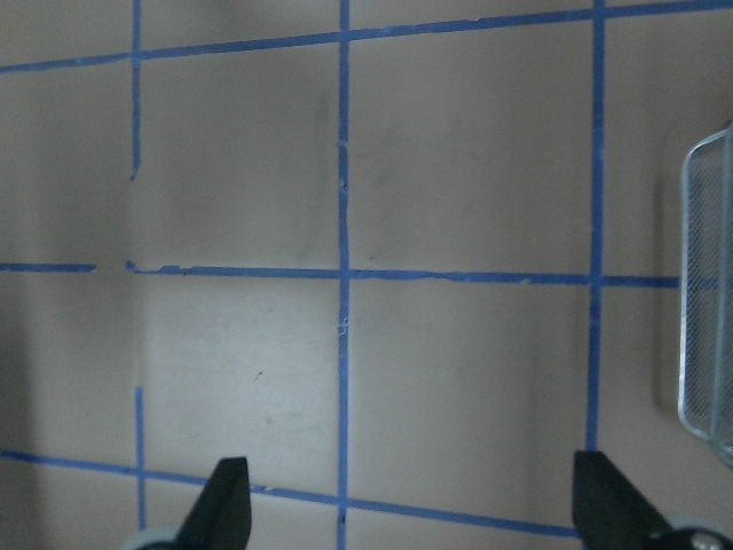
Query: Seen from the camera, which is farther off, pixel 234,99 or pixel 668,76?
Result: Pixel 234,99
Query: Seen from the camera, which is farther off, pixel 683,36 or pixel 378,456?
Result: Pixel 378,456
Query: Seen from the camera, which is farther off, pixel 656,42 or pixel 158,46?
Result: Pixel 158,46
